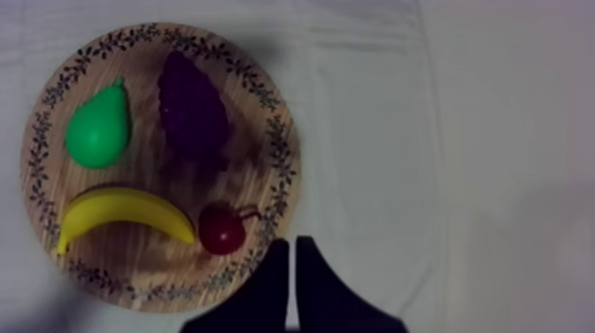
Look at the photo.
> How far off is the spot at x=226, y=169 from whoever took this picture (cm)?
35.6 cm
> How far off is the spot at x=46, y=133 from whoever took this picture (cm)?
27.3 cm
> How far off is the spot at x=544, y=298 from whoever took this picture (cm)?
36.5 cm
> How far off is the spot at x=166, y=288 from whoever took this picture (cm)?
32.8 cm
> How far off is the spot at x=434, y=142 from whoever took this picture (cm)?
47.9 cm
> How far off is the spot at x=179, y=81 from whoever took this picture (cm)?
30.3 cm
